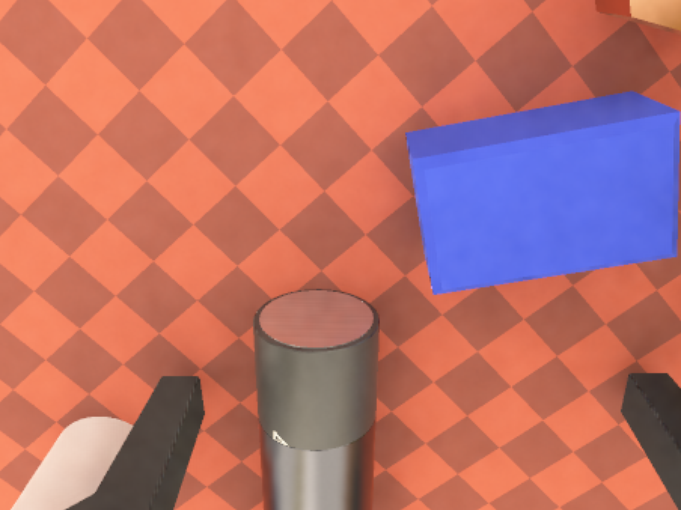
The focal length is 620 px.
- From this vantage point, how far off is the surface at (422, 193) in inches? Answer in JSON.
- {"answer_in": 3.4}
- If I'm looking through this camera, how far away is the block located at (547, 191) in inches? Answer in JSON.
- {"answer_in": 3.4}
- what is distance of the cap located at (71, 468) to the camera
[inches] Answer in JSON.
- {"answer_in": 4.5}
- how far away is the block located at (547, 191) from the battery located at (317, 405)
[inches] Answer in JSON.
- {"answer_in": 1.9}
